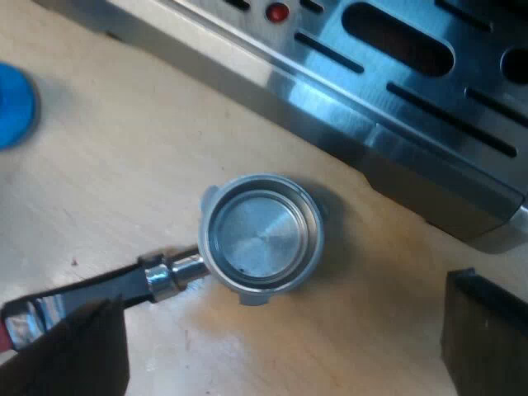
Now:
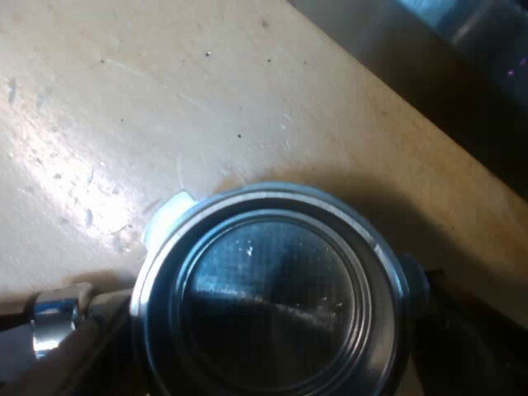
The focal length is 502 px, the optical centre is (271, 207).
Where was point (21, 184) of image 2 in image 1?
[112, 213]
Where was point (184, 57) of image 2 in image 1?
[189, 136]
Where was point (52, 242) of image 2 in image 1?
[133, 240]
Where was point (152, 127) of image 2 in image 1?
[178, 172]
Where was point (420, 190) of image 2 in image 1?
[316, 181]
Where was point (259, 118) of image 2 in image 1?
[231, 159]
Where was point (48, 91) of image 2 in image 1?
[122, 163]
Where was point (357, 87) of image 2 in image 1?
[276, 137]
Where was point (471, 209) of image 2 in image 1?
[342, 185]
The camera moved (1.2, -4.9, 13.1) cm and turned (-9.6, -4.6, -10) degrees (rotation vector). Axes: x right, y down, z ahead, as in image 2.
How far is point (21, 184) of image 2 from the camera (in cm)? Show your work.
Match in image 1: (112, 213)
Lens distortion: small
Corrected for the turn = (112, 213) rotated by (9.6, 4.6, 10) degrees = (162, 105)
Parallax in x = 162 - 21 = 141 px
Pixels from centre = 162 - 271 = -109 px
Depth = (focal length × move right - pixels from centre × move ahead) / parallax = (502 × 1.2 - (-109) × 13.1) / 141 = (602.4 - (-1427.9)) / 141 = 2030.3 / 141 = 14.4 cm
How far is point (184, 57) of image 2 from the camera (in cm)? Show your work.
Match in image 1: (189, 136)
Lens distortion: small
Corrected for the turn = (189, 136) rotated by (9.6, 4.6, 10) degrees = (249, 38)
Parallax in x = 249 - 184 = 65 px
Pixels from centre = 249 - 271 = -22 px
Depth = (focal length × move right - pixels from centre × move ahead) / parallax = (502 × 1.2 - (-22) × 13.1) / 65 = (602.4 - (-288.2)) / 65 = 890.6 / 65 = 13.7 cm
